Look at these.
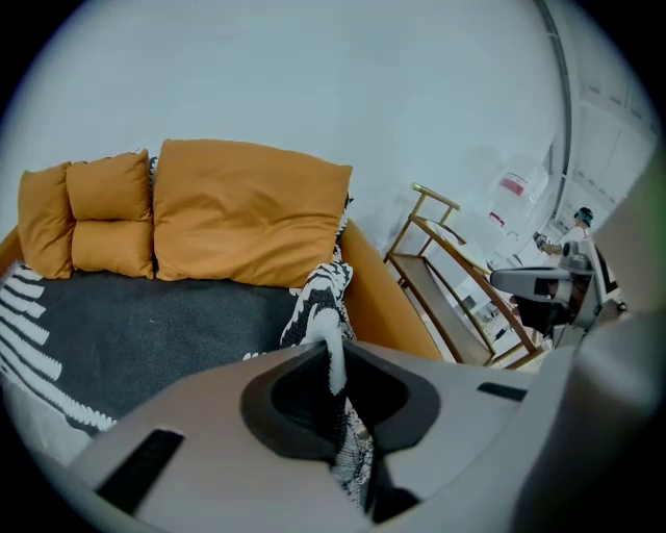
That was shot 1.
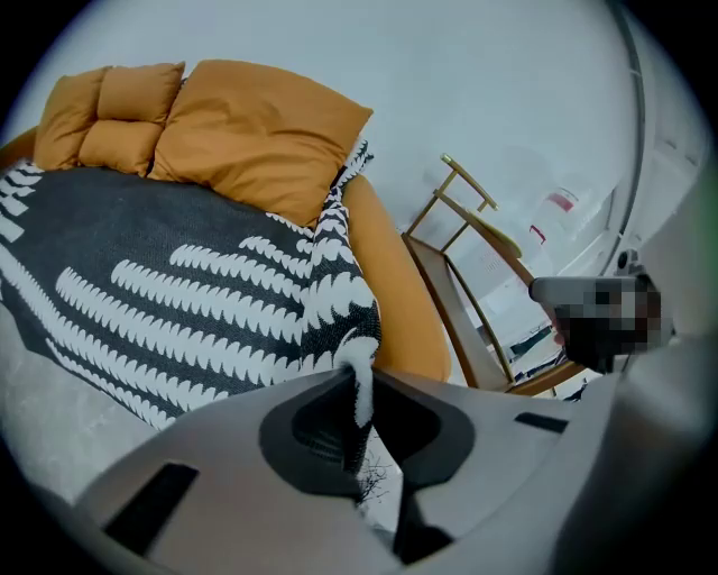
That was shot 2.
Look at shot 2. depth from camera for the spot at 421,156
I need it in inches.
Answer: The z-distance from the camera to the spot at 421,156 is 21.2 inches.
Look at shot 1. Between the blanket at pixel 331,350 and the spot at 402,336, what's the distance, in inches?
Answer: The straight-line distance between the blanket at pixel 331,350 and the spot at 402,336 is 10.7 inches.
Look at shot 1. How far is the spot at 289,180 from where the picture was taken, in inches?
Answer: Looking through the camera, the spot at 289,180 is about 13.2 inches away.
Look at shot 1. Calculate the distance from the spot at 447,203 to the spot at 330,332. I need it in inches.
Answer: A string stretched from the spot at 447,203 to the spot at 330,332 would measure 33.4 inches.
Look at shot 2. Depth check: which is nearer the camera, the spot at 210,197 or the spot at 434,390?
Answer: Between the spot at 434,390 and the spot at 210,197, the nearer to the camera turns out to be the spot at 434,390.
